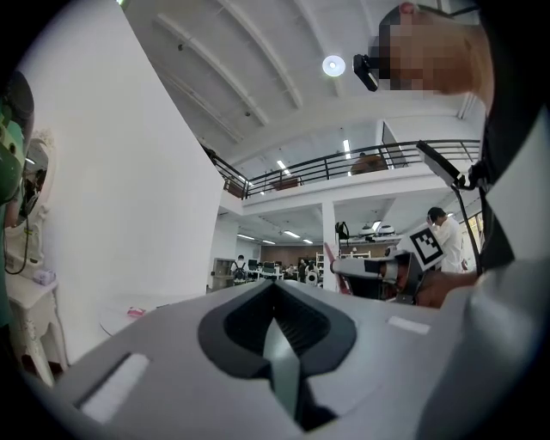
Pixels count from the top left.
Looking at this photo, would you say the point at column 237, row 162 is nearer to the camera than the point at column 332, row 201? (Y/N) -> N
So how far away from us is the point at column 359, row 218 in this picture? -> 3.64 meters
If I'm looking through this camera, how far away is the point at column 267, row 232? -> 5.57 meters
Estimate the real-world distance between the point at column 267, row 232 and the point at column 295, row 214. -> 1.95 meters
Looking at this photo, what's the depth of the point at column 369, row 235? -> 2.02 meters
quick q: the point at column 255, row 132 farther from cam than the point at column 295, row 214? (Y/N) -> Y
